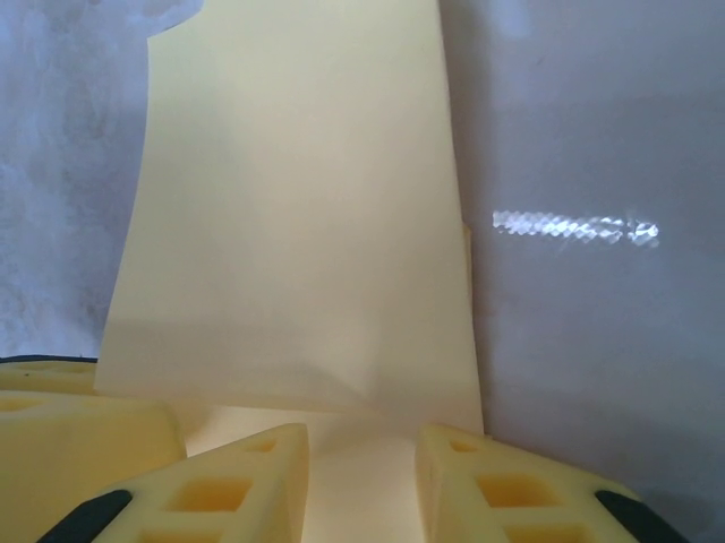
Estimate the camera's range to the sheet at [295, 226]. 100 mm from the camera.
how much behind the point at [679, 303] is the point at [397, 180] 22 mm, approximately.
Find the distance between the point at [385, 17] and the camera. I'd say 82 mm.
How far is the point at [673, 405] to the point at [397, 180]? They're about 58 mm apart.
